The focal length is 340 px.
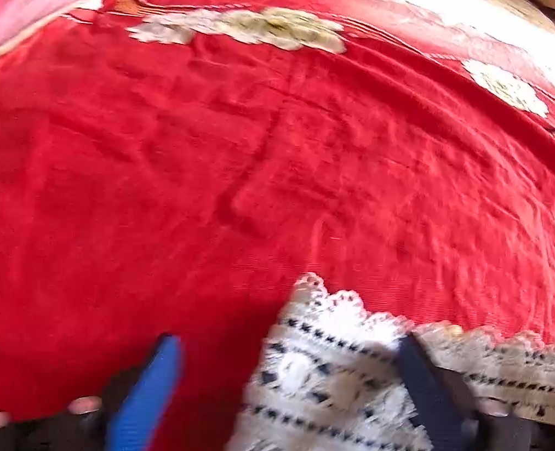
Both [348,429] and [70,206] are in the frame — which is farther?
[70,206]

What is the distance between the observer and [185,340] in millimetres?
117

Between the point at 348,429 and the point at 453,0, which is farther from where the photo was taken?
the point at 453,0

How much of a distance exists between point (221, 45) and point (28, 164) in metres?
0.168

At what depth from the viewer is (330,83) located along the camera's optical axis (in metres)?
0.213

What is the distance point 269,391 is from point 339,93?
0.598 ft

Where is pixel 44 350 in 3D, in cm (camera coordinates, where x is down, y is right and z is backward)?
(5.0, -9.8, -10.8)

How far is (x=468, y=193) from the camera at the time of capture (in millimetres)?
167

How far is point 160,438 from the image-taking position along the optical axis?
9.5 centimetres

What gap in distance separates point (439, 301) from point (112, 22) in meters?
0.399

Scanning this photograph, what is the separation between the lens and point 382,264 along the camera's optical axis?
5.47 inches

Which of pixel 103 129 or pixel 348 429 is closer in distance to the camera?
pixel 348 429

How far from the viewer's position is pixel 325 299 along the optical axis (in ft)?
0.366

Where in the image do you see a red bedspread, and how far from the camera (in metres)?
(230, 150), 0.171 metres

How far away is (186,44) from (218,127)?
0.124 metres

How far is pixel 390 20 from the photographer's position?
1.049ft

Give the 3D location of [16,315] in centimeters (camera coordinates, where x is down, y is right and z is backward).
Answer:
(3.8, -11.9, -11.5)

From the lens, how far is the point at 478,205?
16.1cm
